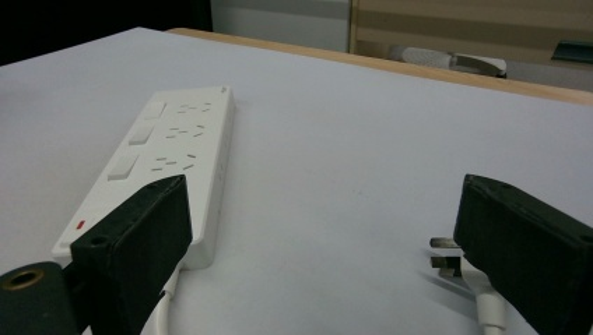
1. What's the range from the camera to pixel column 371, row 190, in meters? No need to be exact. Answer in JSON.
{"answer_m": 0.23}
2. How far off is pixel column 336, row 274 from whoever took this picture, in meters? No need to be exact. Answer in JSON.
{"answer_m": 0.17}
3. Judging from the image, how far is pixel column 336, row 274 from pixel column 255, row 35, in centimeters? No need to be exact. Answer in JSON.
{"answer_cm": 181}
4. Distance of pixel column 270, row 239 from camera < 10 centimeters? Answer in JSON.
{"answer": false}
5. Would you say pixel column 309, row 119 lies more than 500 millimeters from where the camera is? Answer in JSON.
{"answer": false}
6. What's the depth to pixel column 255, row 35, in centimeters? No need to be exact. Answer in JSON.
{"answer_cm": 176}
